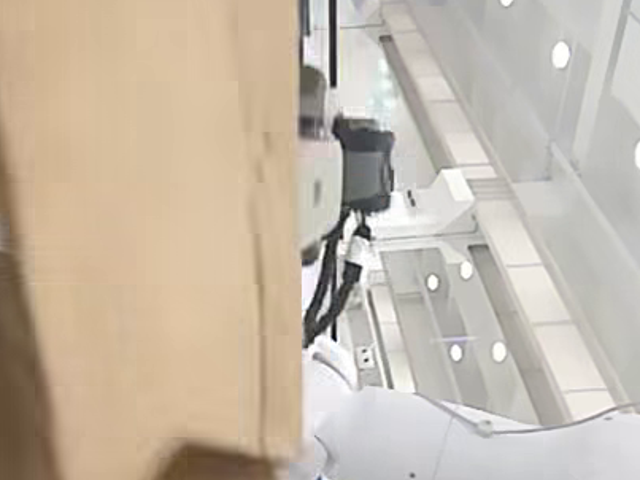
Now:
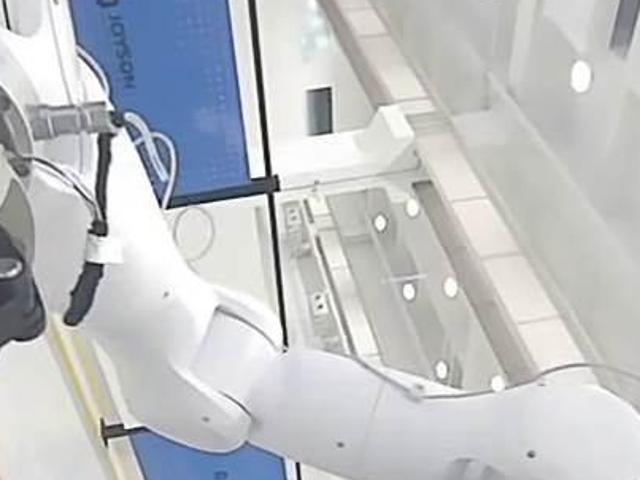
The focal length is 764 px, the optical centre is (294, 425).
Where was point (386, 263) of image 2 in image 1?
[436, 322]
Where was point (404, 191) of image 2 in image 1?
[459, 253]
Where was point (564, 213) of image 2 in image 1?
[620, 286]
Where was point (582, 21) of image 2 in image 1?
out of view
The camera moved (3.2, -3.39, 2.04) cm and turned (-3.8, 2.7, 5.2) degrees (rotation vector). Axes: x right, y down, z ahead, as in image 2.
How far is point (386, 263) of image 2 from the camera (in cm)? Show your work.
Match in image 1: (436, 322)
Lens distortion: small
Without the rotation = (436, 322) rotated by (3.8, -2.7, -5.2) degrees = (388, 260)
Shift in y = 260 - 263 = -3 px, too small to triangulate
Depth by eye: about 643.5 cm
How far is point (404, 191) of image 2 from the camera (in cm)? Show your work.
Match in image 1: (459, 253)
Lens distortion: small
Without the rotation = (459, 253) rotated by (3.8, -2.7, -5.2) degrees = (406, 188)
Shift in y = 188 - 191 = -3 px, too small to triangulate
Depth by eye: about 661.6 cm
